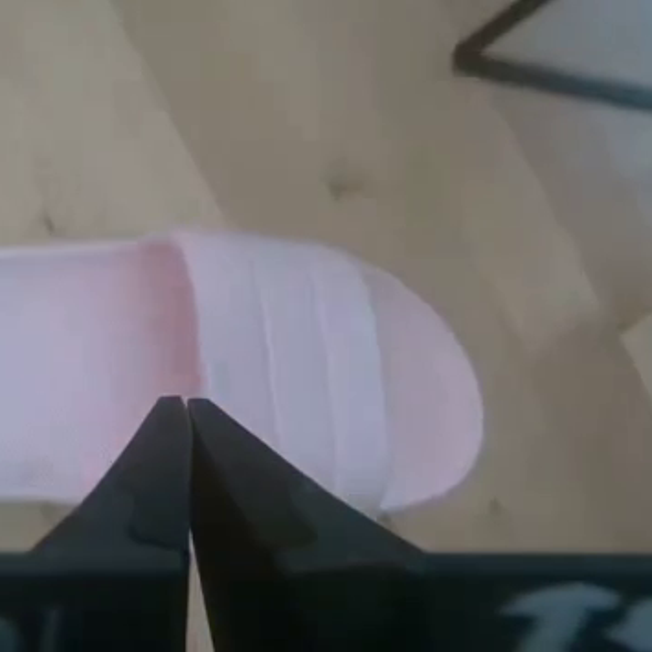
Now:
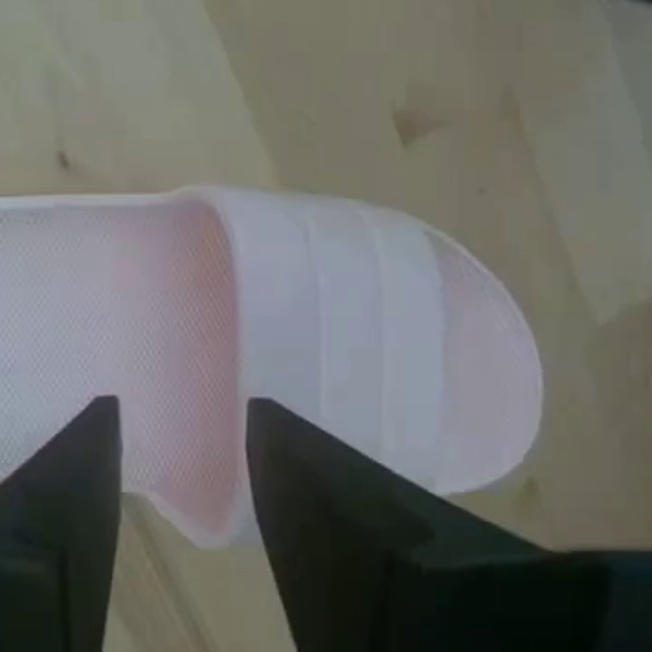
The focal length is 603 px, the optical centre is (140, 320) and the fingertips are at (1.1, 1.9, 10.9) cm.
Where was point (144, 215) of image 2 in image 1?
[116, 257]
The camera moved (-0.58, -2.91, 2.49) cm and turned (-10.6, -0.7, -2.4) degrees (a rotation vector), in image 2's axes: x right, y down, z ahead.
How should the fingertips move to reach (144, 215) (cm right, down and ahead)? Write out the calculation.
Match in image 1: (116, 257)
Lens distortion: small
With the camera's turn undone = (116, 257) rotated by (10.6, 0.7, 2.4) degrees = (128, 140)
Shift in y = 140 - 215 = -75 px
Pixels from centre = 140 - 320 = -180 px
Depth = (focal length × move down - pixels from centre × move ahead) / shift = (603 × (-2.91) - (-180) × 2.49) / (-75) = (-1754.73 - (-448.2)) / (-75) = -1306.53 / (-75) = 17.4 cm
Right of the camera = (x - centre x) × depth / focal length = (144 - 140) × 17.4 / 603 = 0.1 cm
Down from the camera = (y - centre y) × depth / focal length = (215 - 320) × 17.4 / 603 = -3.0 cm
Offset = (right, down, depth) - fingertips = (0.1, -3.0, 17.4) - (1.1, 1.9, 10.9) = (-1.0, -4.9, 6.5) cm
Between the fingers? no
